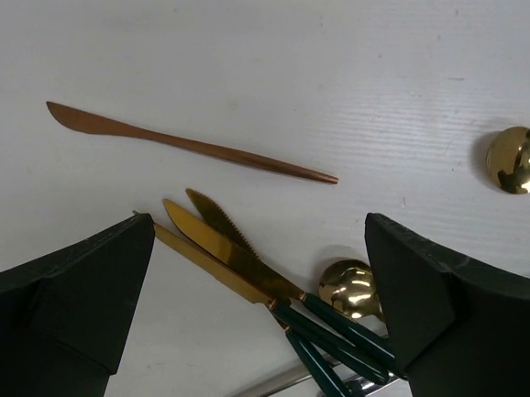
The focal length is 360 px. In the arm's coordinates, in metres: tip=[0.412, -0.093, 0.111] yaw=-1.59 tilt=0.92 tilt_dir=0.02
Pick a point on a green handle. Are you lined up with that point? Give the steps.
Green handle: pixel (347, 355)
Spot straight below the gripper: (271, 209)
Error right in the image ≈ 0.048 m
Error up in the image ≈ -0.088 m
Image right, in the arm's axes = (cos(yaw), sin(yaw)) = (cos(-1.59), sin(-1.59)) = (-0.019, -1.000)
Image up, in the arm's axes = (-sin(yaw), cos(yaw)) = (1.000, -0.019)
Move = error right × image right + error up × image up = 0.048 × (-0.019, -1.000) + (-0.088) × (1.000, -0.019) = (-0.089, -0.046) m
Goal = tip + move = (0.412, -0.093) + (-0.089, -0.046) = (0.323, -0.139) m
Length of the move = √((-0.089)² + (-0.046)²) = 0.100 m
Lined up (within 0.02 m)? 0.100 ≥ 0.02, so no
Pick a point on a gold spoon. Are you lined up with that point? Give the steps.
Gold spoon: pixel (346, 284)
Spot straight below the gripper: (271, 209)
Error right in the image ≈ 0.048 m
Error up in the image ≈ -0.046 m
Image right, in the arm's axes = (cos(yaw), sin(yaw)) = (cos(-1.59), sin(-1.59)) = (-0.019, -1.000)
Image up, in the arm's axes = (-sin(yaw), cos(yaw)) = (1.000, -0.019)
Move = error right × image right + error up × image up = 0.048 × (-0.019, -1.000) + (-0.046) × (1.000, -0.019) = (-0.047, -0.047) m
Goal = tip + move = (0.412, -0.093) + (-0.047, -0.047) = (0.365, -0.140) m
Length of the move = √((-0.047)² + (-0.047)²) = 0.066 m
Lined up (within 0.02 m)? 0.066 ≥ 0.02, so no
